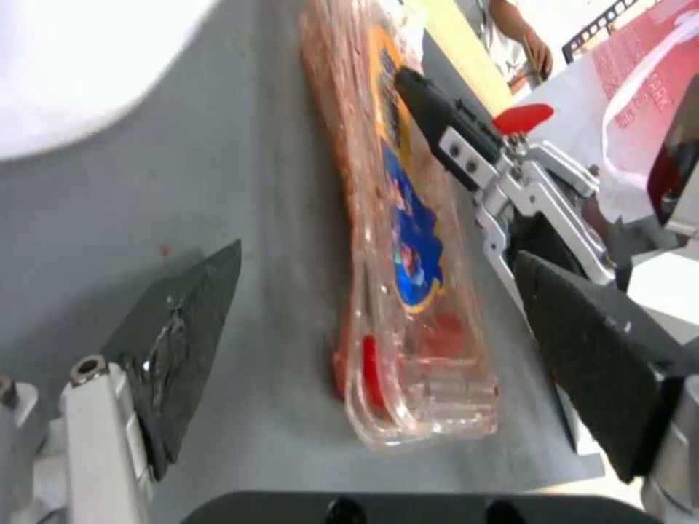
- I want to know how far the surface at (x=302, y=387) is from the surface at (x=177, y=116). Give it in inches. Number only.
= 3.8
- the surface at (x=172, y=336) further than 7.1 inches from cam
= no
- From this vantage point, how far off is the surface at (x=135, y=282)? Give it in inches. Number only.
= 4.5
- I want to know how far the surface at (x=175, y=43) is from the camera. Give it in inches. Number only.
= 6.1
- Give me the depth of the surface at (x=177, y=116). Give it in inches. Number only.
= 5.7
